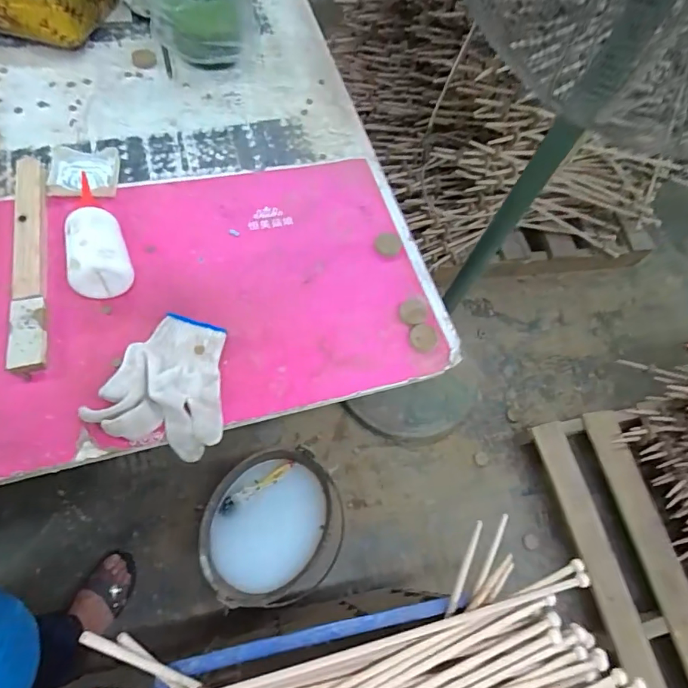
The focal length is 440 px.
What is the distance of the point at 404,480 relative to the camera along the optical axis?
3.598ft

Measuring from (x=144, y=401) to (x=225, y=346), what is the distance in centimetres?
10.2

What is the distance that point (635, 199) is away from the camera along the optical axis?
126.6 centimetres

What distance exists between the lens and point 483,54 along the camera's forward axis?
964 millimetres

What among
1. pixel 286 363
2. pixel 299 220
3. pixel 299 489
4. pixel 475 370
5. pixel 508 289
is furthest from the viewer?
pixel 508 289

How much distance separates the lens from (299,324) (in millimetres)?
528

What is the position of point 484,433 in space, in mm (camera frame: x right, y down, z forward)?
(369, 235, 1160)

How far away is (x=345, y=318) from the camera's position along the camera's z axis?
534 mm

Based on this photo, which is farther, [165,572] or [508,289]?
[508,289]

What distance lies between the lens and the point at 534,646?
603 mm

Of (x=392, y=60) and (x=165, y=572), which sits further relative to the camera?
(x=392, y=60)

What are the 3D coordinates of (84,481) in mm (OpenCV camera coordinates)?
(-587, 311, 1009)

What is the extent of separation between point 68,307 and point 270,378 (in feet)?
0.765

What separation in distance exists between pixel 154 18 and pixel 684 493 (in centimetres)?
140.3

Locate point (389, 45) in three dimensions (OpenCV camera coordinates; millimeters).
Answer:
(131, -851, 1261)

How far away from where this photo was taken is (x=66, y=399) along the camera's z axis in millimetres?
453

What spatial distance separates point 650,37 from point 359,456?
3.570ft

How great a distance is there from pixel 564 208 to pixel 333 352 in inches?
44.65

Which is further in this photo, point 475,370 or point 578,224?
point 578,224

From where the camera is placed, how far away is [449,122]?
45.74 inches

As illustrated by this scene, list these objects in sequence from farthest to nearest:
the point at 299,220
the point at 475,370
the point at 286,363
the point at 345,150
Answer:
the point at 475,370
the point at 345,150
the point at 299,220
the point at 286,363

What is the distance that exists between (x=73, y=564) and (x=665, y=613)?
1.261m

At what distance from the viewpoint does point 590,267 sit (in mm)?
1389
